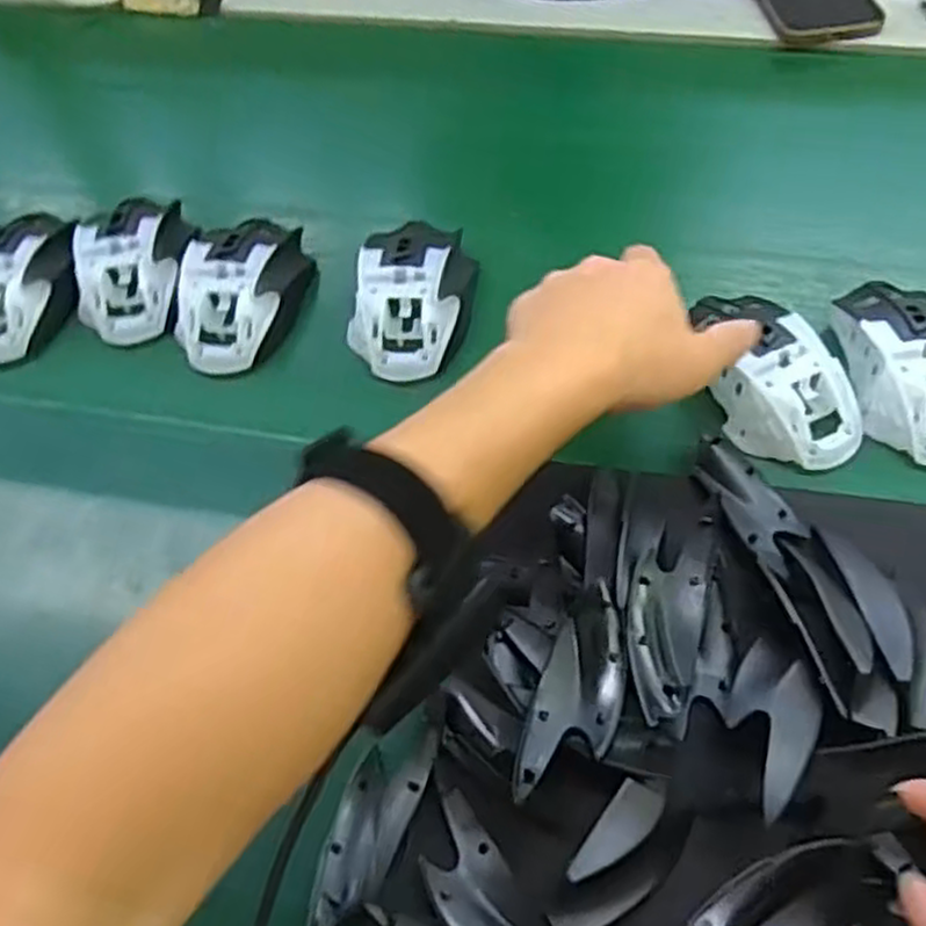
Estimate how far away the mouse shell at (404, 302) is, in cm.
49.7
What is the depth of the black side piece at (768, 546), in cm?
37.6
